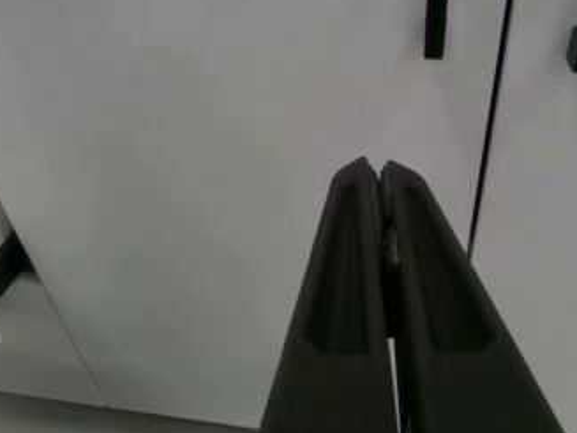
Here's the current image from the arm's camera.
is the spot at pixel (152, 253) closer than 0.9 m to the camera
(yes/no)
Yes
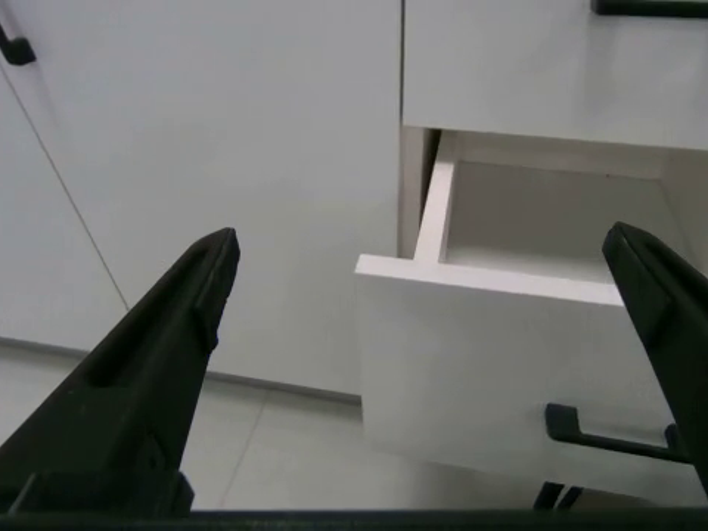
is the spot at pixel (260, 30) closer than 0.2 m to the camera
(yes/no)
No
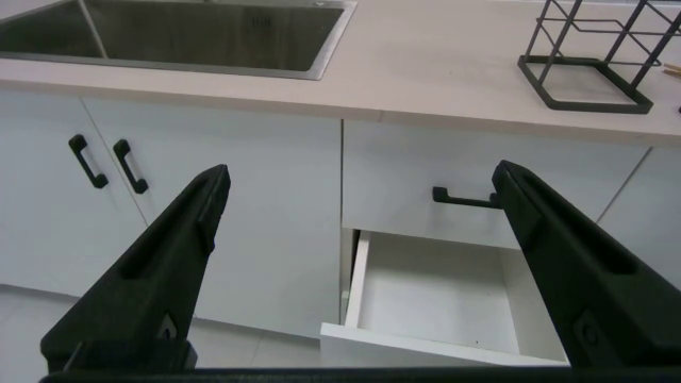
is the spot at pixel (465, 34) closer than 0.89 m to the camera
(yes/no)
Yes
